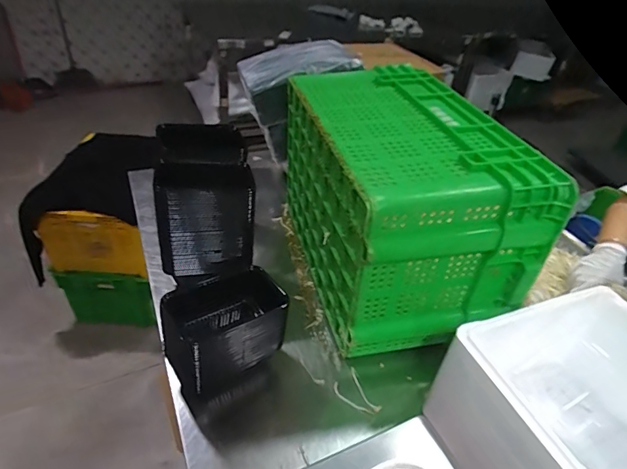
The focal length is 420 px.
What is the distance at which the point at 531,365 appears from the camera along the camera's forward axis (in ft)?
2.441

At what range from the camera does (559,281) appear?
102.9 centimetres

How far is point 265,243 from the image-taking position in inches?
50.13

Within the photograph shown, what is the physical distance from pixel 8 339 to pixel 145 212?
1072 mm

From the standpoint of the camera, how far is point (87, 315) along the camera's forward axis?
171.2 cm

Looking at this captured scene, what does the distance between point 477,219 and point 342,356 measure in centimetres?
36.7

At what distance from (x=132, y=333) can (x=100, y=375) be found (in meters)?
0.197

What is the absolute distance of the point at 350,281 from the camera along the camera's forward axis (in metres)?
0.718

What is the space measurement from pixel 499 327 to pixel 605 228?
26.15 inches

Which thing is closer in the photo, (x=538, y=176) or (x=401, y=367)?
(x=538, y=176)

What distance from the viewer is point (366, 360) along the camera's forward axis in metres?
0.802

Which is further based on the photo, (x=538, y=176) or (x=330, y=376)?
(x=330, y=376)

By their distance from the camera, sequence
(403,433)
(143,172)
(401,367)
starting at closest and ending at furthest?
(403,433), (401,367), (143,172)

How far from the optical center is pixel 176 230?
80.1 centimetres

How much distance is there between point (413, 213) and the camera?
60.1 centimetres

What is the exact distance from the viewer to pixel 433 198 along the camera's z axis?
60.1cm

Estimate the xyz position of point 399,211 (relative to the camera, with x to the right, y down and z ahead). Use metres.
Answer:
(0.121, -0.033, 0.592)

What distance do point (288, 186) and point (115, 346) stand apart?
112.4 centimetres

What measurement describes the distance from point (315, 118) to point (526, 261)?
0.448 meters

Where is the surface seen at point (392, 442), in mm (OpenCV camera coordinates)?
(113, 298, 603)

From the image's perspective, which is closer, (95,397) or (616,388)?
(616,388)

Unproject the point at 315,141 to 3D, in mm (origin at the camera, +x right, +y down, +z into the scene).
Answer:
(4, -179, 811)

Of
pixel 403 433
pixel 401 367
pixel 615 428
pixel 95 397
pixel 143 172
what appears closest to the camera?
pixel 403 433
